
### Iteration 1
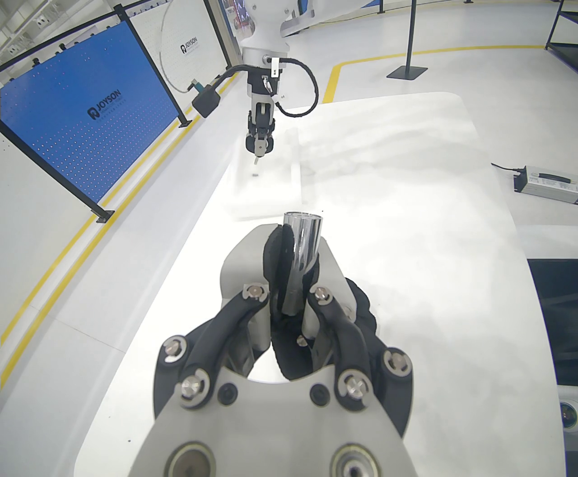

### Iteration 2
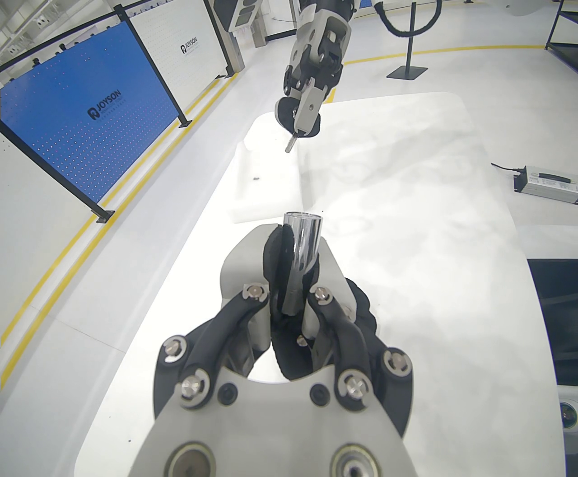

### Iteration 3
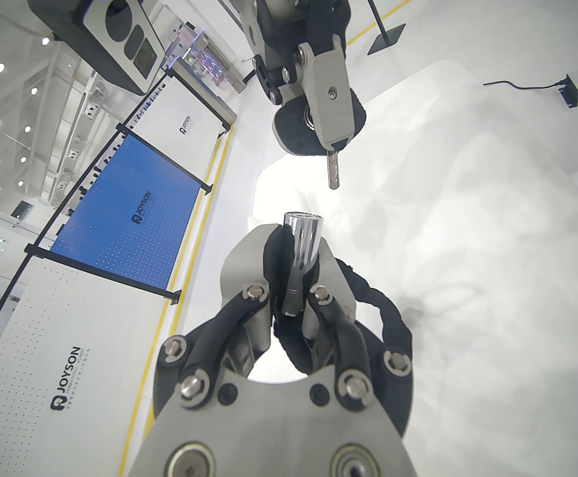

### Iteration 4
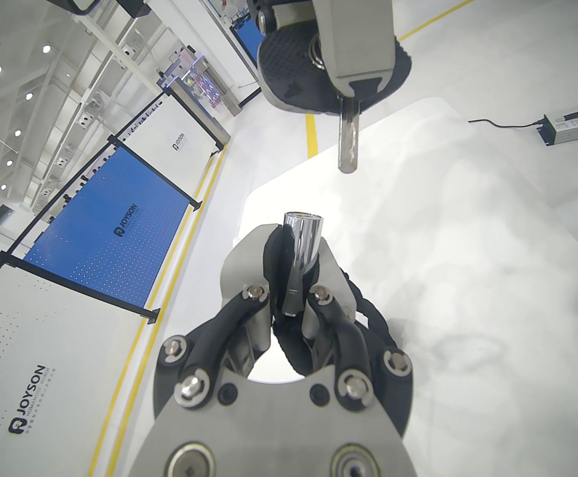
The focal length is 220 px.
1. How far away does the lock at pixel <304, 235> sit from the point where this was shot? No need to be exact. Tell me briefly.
10 cm, roughly.
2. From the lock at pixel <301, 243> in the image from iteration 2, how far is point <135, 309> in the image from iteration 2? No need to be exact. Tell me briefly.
roughly 142 cm
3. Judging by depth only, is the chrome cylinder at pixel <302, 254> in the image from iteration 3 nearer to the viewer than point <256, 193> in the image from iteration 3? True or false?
true
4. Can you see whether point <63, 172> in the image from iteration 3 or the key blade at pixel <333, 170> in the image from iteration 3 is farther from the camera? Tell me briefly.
Point <63, 172> in the image from iteration 3, by depth.
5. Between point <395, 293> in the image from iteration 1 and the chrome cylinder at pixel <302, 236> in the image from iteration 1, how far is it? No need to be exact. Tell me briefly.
Approximately 27 cm.
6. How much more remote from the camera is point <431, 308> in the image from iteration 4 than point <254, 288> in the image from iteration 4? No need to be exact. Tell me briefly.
It's 19 cm farther away.
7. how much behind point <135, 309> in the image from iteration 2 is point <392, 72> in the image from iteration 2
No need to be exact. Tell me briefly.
Approximately 84 cm.
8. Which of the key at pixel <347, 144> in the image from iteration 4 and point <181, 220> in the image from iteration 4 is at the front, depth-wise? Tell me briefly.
The nearer one is the key at pixel <347, 144> in the image from iteration 4.
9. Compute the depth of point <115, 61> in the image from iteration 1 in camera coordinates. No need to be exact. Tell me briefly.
Maybe 178 cm.
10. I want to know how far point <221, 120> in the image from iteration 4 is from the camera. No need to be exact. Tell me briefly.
About 466 cm from the camera.
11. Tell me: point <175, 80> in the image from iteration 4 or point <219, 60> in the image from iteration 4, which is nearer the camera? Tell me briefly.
Pretty sure it's point <175, 80> in the image from iteration 4.
